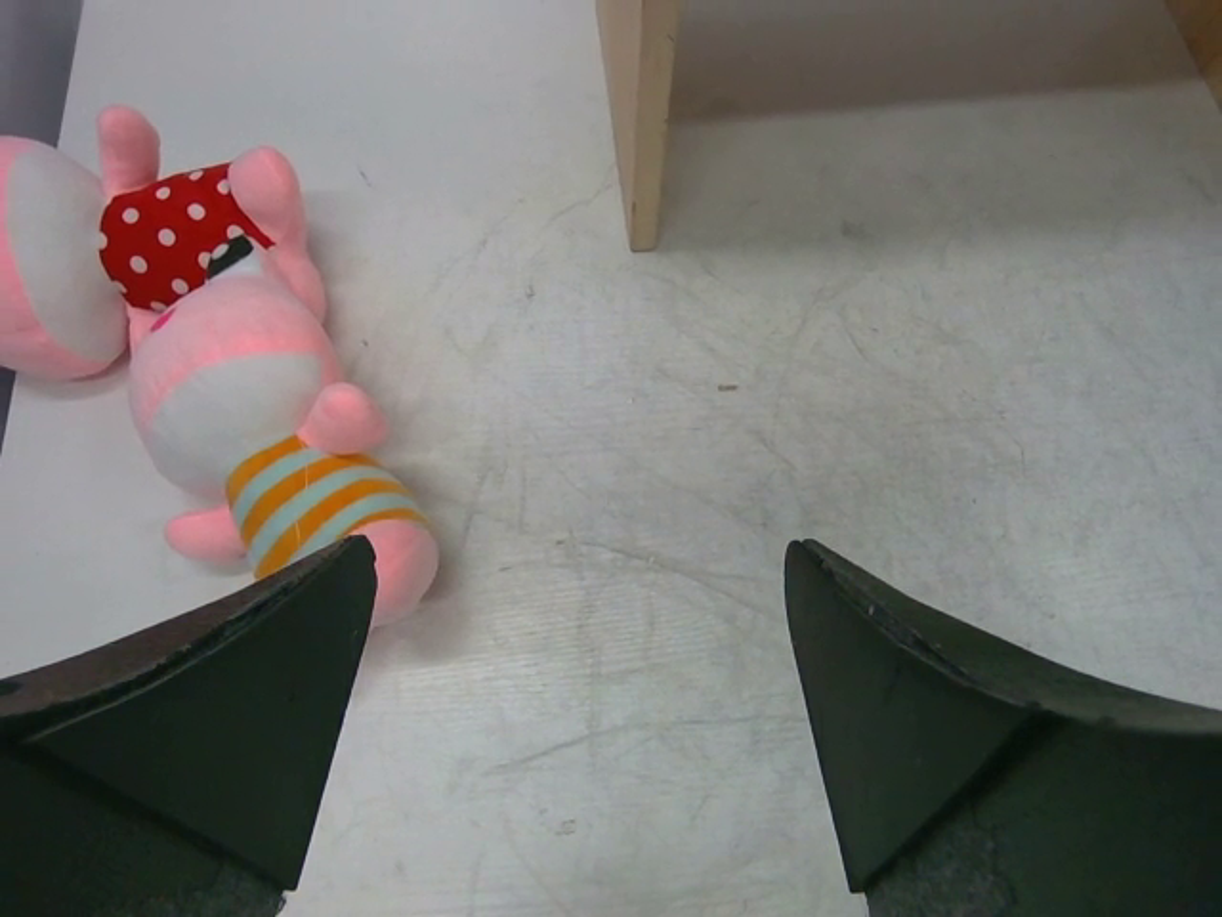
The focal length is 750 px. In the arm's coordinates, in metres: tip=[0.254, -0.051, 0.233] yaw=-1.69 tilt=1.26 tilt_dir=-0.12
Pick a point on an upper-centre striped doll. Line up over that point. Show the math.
Upper-centre striped doll: pixel (249, 415)
Going straight down, the gripper lands at: (598, 672)
Error right in the image ≈ -0.146 m
Error up in the image ≈ 0.092 m
Image right, in the arm's axes = (cos(yaw), sin(yaw)) = (cos(-1.69), sin(-1.69)) = (-0.119, -0.993)
Image up, in the arm's axes = (-sin(yaw), cos(yaw)) = (0.993, -0.119)
Move = error right × image right + error up × image up = -0.146 × (-0.119, -0.993) + 0.092 × (0.993, -0.119) = (0.109, 0.134) m
New position = tip + move = (0.254, -0.051) + (0.109, 0.134) = (0.363, 0.083) m
Distance to move = √(0.109² + 0.134²) = 0.173 m
Already lined up (within 0.02 m)? 0.173 ≥ 0.02, so no
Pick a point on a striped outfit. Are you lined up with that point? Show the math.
Striped outfit: pixel (298, 497)
Going straight down, the gripper lands at: (598, 672)
Error right in the image ≈ -0.123 m
Error up in the image ≈ 0.060 m
Image right, in the arm's axes = (cos(yaw), sin(yaw)) = (cos(-1.69), sin(-1.69)) = (-0.119, -0.993)
Image up, in the arm's axes = (-sin(yaw), cos(yaw)) = (0.993, -0.119)
Move = error right × image right + error up × image up = -0.123 × (-0.119, -0.993) + 0.060 × (0.993, -0.119) = (0.074, 0.115) m
New position = tip + move = (0.254, -0.051) + (0.074, 0.115) = (0.328, 0.064) m
Distance to move = √(0.074² + 0.115²) = 0.137 m
Lined up (within 0.02 m)? 0.137 ≥ 0.02, so no
